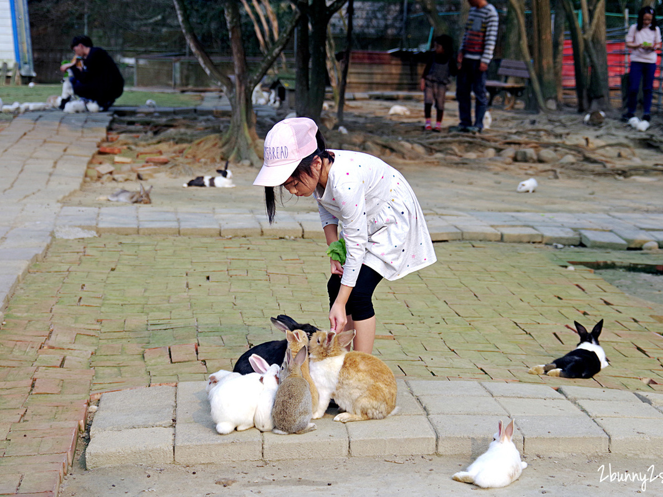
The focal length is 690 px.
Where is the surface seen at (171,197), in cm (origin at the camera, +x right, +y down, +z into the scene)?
(-204, -64, 882)

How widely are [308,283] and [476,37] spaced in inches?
333

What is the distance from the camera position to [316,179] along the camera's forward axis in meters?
3.18

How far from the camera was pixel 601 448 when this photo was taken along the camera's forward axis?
10.4 ft

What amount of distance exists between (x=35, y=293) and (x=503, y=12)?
21589 millimetres

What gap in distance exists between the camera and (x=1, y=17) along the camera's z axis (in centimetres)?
1980

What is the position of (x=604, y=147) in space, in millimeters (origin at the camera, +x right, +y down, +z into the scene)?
(5050, -1860, 12709)

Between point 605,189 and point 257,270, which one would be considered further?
point 605,189

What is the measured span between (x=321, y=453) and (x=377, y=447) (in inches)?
9.9

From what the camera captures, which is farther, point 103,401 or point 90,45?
point 90,45

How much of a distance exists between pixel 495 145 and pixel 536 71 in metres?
5.61

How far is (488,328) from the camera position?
196 inches

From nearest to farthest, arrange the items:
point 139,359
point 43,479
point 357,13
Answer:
1. point 43,479
2. point 139,359
3. point 357,13

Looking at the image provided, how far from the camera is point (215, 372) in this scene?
3.91 metres

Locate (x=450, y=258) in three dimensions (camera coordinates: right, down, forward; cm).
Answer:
(116, 10, 669)

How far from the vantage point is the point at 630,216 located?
8.31 metres

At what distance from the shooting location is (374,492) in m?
2.72

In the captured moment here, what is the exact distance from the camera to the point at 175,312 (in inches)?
194

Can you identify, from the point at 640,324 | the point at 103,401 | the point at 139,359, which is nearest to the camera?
the point at 103,401

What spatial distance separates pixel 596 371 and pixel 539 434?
1.29m

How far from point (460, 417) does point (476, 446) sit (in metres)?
0.20

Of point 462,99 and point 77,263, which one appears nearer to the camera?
point 77,263

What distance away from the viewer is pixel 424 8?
14.8m
